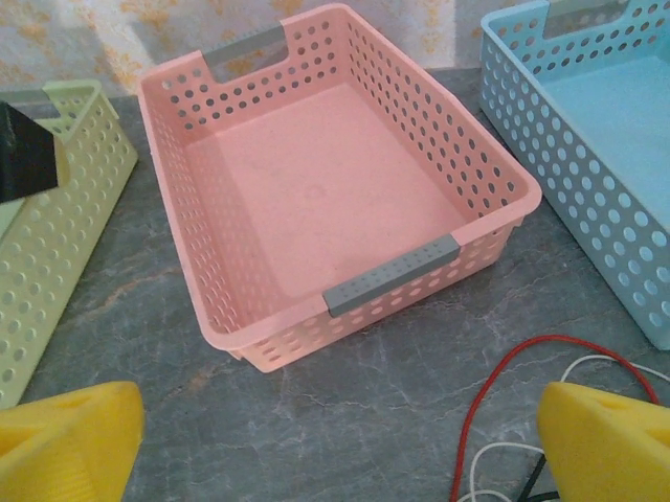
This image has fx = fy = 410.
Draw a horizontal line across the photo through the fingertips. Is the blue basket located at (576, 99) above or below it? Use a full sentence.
In the photo, the blue basket located at (576, 99) is above the fingertips.

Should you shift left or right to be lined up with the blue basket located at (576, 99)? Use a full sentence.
In this image, the blue basket located at (576, 99) sits on the gripper's right.

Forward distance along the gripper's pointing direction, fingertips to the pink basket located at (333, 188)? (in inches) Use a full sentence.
Only counting the approach direction, the pink basket located at (333, 188) is forward of the fingertip plane by 11 inches.

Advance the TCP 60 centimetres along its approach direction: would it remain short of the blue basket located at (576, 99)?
No

